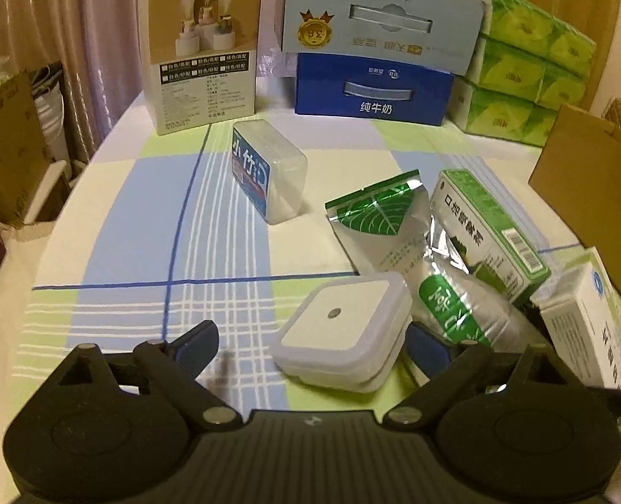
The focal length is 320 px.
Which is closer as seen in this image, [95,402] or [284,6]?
[95,402]

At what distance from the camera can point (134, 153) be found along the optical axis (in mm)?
306

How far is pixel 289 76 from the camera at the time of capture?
0.516 metres

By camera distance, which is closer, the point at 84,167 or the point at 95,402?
the point at 95,402

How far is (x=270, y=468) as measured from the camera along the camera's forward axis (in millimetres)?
46

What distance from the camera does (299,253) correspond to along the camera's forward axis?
233 mm

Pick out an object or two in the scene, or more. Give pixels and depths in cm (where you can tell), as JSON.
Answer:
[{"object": "white square night light", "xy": [345, 329], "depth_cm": 14.2}, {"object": "blue label", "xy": [264, 168], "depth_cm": 22.0}, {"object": "silver-green foil pouch", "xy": [422, 266], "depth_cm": 17.6}, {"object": "green carton", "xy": [490, 227], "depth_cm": 19.1}, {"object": "blue milk carton", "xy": [371, 87], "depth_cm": 37.8}, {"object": "medicine box", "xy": [588, 316]}]

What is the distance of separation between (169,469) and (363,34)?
16.78 inches

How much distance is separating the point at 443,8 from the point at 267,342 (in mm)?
433

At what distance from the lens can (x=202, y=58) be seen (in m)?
0.295

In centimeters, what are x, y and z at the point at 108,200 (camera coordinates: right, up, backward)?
(-19.1, 4.8, -25.2)

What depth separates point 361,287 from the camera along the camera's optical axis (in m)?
0.165

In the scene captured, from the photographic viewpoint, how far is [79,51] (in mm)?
836

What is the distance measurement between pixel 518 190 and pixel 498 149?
0.112 m

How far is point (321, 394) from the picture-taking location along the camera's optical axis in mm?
163

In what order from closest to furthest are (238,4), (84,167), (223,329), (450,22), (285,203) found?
(223,329) < (285,203) < (238,4) < (450,22) < (84,167)

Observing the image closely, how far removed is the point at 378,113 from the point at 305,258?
285mm

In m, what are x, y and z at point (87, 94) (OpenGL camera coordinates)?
(-0.959, 0.671, -0.984)
